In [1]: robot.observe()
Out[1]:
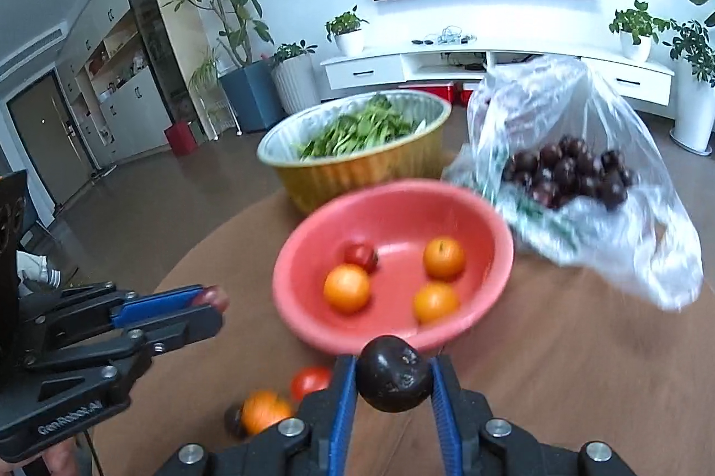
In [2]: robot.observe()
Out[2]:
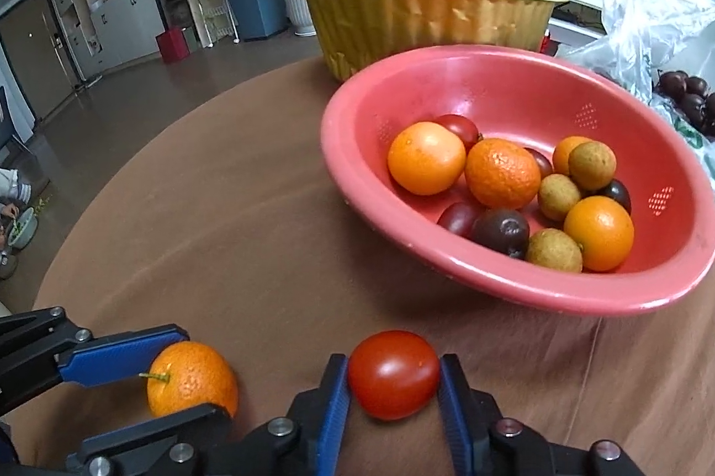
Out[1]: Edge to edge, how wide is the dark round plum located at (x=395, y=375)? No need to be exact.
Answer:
Approx. 3 centimeters.
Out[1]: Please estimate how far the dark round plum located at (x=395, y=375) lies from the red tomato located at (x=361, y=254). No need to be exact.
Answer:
Approx. 22 centimeters.
